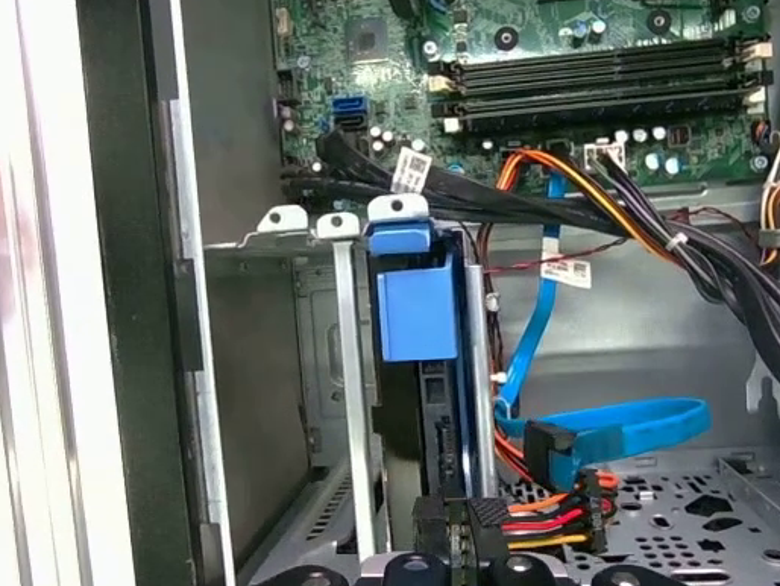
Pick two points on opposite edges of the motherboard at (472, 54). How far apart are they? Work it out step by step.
Physical span ≈ 23.9 cm
Edges: (278, 54), (770, 54)
Apparent span = 770 − 278 = 492 px
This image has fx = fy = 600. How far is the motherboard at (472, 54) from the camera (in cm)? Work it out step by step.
Depth = focal length × physical span ÷ apparent span = 600 × 23.9 ÷ 492 = 29.1 cm
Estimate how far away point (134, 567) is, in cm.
17.0
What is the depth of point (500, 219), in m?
0.254
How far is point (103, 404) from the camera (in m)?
0.357
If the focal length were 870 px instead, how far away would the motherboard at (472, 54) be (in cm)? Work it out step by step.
Depth = focal length × physical span ÷ apparent span = 870 × 23.9 ÷ 492 = 42.3 cm
